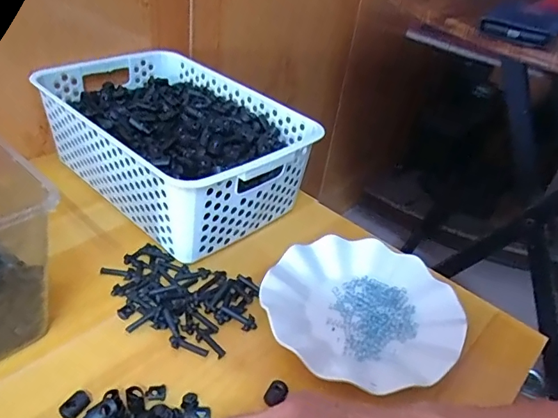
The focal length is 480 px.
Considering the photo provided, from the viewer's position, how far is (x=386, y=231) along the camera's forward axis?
139.8 centimetres

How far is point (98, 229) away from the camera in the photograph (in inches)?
20.67

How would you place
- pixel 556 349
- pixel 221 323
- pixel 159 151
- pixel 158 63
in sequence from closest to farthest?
pixel 221 323, pixel 159 151, pixel 158 63, pixel 556 349

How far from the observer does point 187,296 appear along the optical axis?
17.97 inches

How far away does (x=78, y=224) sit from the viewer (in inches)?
20.67

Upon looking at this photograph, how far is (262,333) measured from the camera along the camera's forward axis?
1.418 ft

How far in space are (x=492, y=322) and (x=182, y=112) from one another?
41.4 cm

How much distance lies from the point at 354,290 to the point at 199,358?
170 millimetres

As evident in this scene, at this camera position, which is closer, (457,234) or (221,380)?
(221,380)

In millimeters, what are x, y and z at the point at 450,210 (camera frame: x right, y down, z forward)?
(536, 5, 1489)

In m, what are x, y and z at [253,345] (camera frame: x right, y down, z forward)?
(-0.023, 0.120, 0.421)

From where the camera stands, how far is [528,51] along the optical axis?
512mm

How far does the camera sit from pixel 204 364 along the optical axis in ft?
1.32

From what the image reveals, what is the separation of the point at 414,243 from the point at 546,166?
0.40m

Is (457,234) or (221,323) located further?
(457,234)

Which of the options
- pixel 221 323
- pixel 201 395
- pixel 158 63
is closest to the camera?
pixel 201 395

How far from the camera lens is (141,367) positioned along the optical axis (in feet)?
1.29

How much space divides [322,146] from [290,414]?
4.000 feet

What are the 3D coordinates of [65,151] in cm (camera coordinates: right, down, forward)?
(-26.0, -7.1, 58.2)

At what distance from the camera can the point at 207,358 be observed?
0.41m

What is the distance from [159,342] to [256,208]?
173 mm

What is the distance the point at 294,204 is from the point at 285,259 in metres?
0.11
